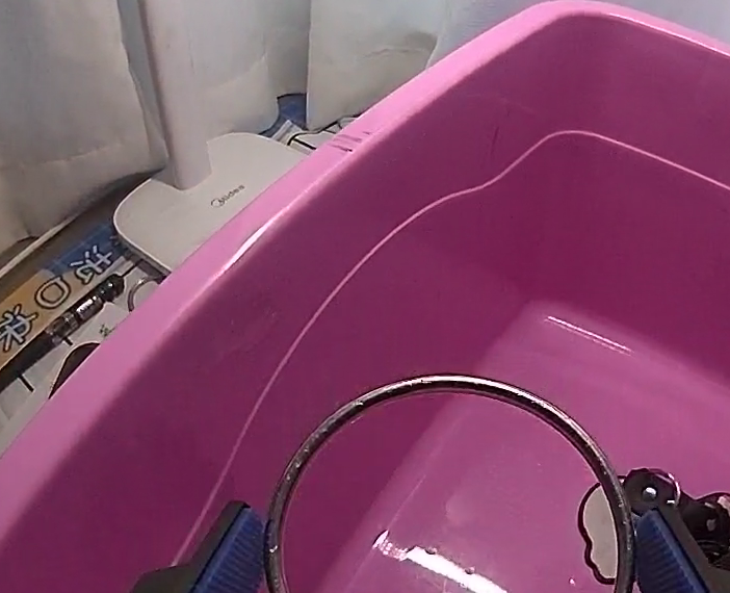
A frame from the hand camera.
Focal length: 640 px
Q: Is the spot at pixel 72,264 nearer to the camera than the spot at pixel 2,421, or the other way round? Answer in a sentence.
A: The nearer to the camera, of the spot at pixel 2,421 and the spot at pixel 72,264, is the spot at pixel 2,421.
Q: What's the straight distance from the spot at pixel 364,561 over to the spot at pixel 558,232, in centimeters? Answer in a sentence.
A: The distance of the spot at pixel 364,561 from the spot at pixel 558,232 is about 19.7 cm.
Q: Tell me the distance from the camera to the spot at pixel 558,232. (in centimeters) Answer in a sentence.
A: The range from the camera to the spot at pixel 558,232 is 33.2 cm.
